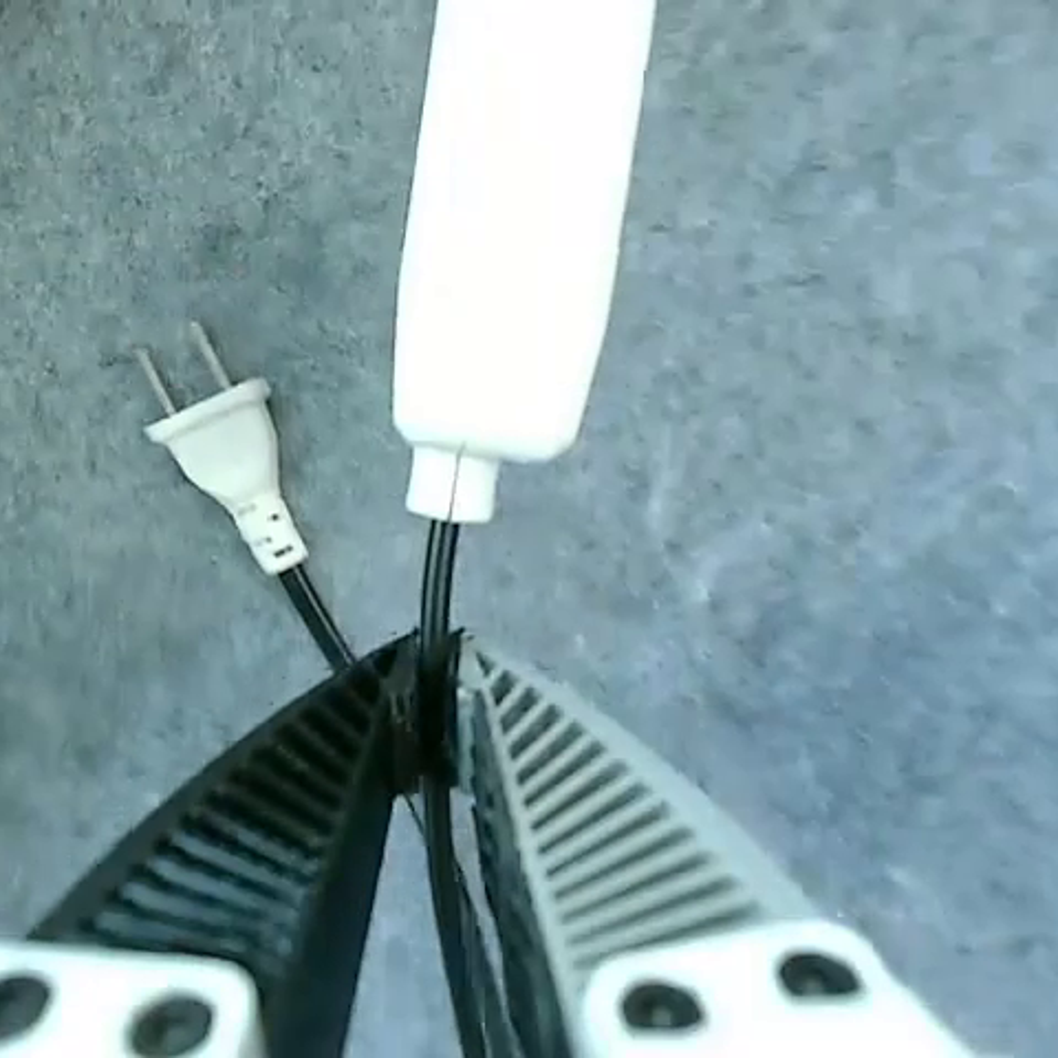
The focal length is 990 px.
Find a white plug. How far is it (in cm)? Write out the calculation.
Position in the image: (223, 441)
Edge pixels: (190, 482), (268, 414)
Span in the image = √((268 - 190)² + (482 - 414)²) = 103 px
Actual span ≈ 2.1 cm
Distance from the camera = focal length × actual span / span in the image = 990 × 2.1 / 103 = 20.2 cm
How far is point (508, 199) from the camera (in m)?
0.119
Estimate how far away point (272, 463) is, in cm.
20.1
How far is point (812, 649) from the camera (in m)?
0.191
